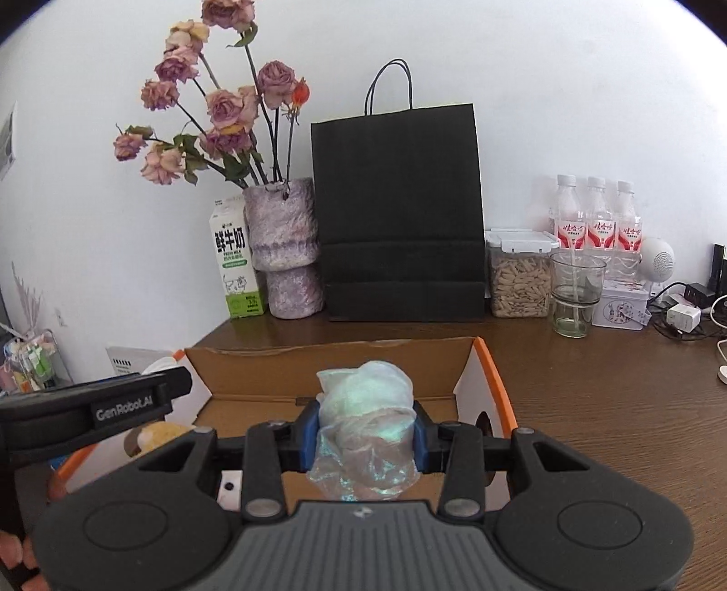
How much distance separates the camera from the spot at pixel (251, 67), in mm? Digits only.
493

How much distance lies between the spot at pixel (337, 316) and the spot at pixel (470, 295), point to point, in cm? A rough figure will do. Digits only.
22

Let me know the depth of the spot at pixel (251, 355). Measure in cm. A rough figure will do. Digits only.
35

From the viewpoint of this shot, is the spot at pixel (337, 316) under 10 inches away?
no

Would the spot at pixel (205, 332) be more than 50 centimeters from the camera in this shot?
yes

